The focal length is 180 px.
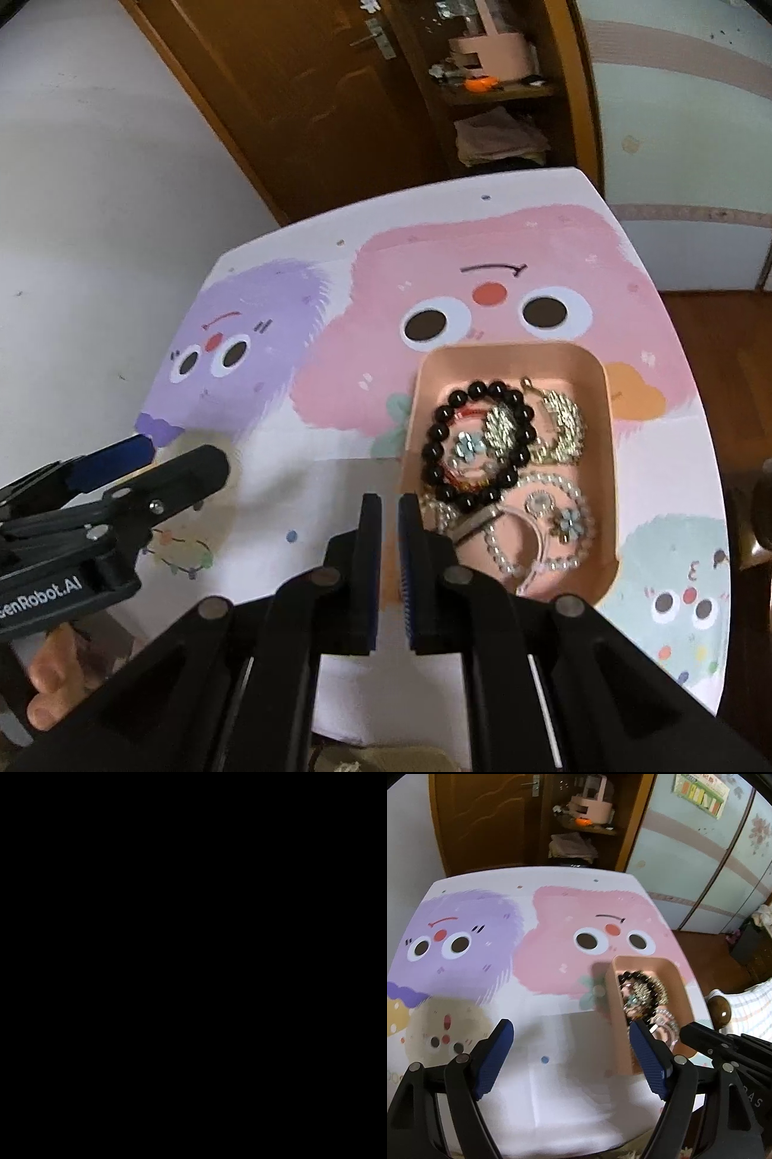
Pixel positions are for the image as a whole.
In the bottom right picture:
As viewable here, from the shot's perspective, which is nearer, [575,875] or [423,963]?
[423,963]

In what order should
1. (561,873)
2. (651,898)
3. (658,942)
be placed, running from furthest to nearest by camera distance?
(651,898) → (561,873) → (658,942)

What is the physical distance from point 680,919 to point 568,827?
3.799 ft

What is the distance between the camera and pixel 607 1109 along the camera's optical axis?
19.3cm

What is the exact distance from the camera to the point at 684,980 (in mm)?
341

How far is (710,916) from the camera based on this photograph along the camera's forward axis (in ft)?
4.542

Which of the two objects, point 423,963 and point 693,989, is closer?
point 423,963

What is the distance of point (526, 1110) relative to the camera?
0.580ft

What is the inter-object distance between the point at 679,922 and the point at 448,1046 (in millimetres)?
1709

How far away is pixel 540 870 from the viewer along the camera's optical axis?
47.3cm

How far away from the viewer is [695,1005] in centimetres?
31.1

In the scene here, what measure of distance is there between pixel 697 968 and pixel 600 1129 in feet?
4.999

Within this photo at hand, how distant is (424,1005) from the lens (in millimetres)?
219

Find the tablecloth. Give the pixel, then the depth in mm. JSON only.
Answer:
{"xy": [481, 981], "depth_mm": 265}

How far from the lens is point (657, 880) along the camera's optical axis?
100.4 centimetres

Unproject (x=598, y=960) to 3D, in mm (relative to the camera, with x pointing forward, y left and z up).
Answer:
(327, -34, 10)

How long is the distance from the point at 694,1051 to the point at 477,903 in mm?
521

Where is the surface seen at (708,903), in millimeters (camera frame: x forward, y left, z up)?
(1224, -1130, 560)
